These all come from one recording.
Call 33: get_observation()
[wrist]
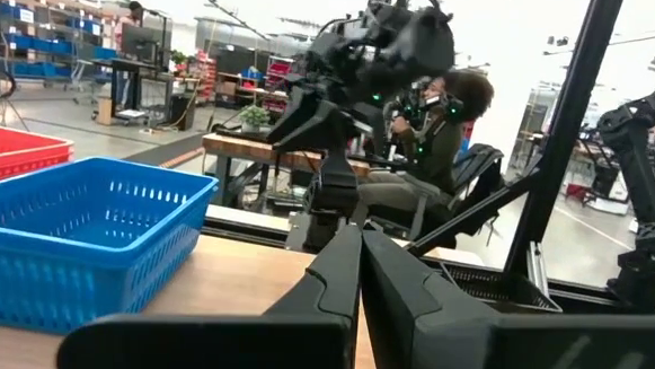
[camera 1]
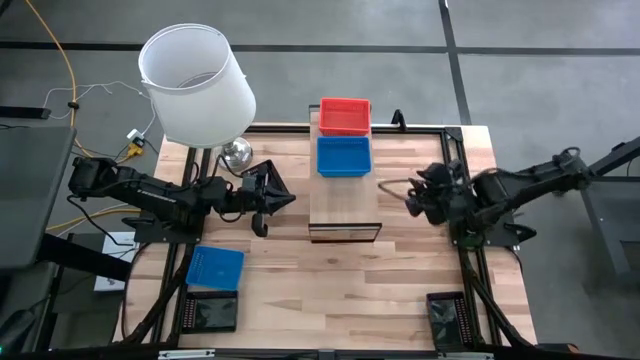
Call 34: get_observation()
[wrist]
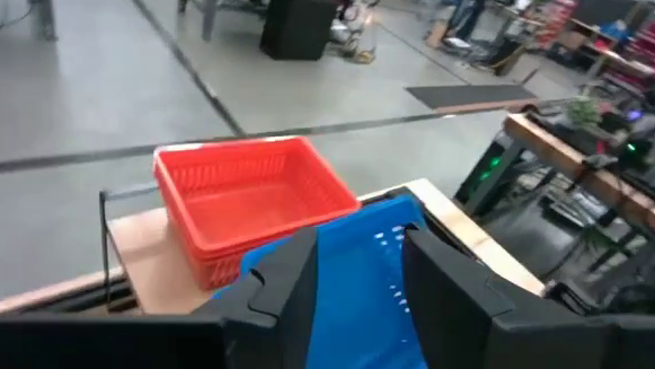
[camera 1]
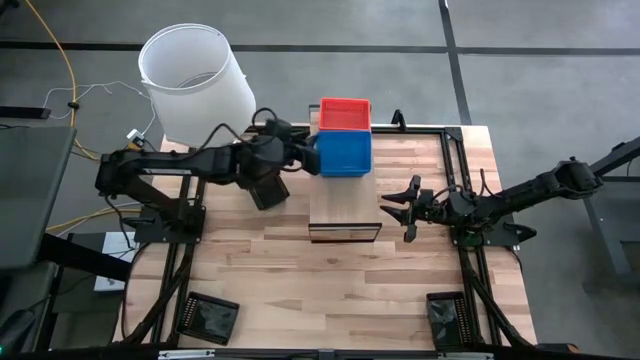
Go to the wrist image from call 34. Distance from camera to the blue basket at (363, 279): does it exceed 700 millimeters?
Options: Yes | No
No
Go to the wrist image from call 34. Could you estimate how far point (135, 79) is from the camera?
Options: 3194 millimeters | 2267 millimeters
2267 millimeters
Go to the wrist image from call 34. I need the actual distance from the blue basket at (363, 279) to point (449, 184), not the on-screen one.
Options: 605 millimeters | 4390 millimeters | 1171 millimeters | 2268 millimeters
2268 millimeters
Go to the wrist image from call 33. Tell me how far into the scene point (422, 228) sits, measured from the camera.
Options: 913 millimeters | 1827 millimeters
1827 millimeters
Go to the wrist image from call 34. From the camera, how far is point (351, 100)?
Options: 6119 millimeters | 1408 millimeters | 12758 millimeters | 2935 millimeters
2935 millimeters
